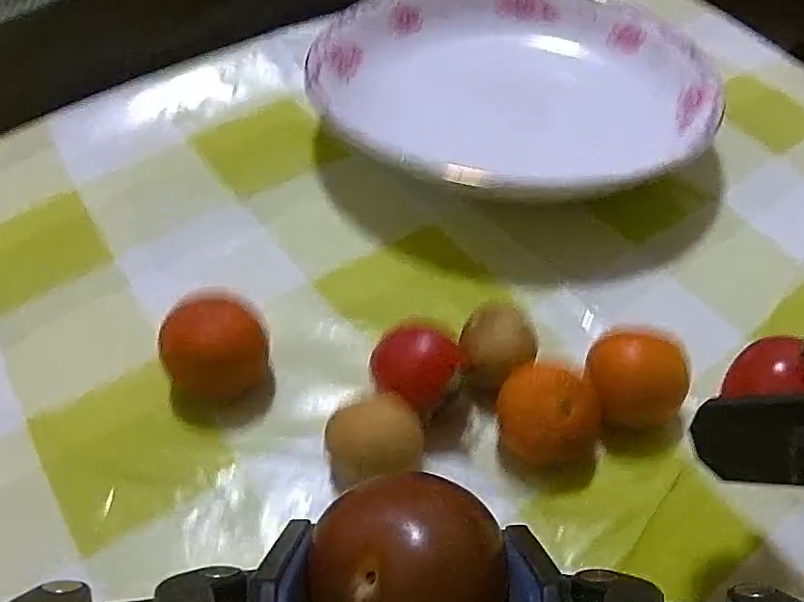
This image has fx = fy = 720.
**The white flowered plate located at [517, 88] stays put; to reach it, must the small tan fruit located at [495, 335] move farther from the camera or closer to it?**
farther

**With the white flowered plate located at [517, 88] as the destination, does the red cherry tomato located at [415, 361] travel closer to the camera or farther from the camera?**
farther

**If someone slid the white flowered plate located at [517, 88] over to the small tan fruit located at [495, 335], would it travel up or down in the frame?**
down

**if the fingers only open to 1.1 cm, is the red cherry tomato located at [415, 361] too wide for them?**
Yes.

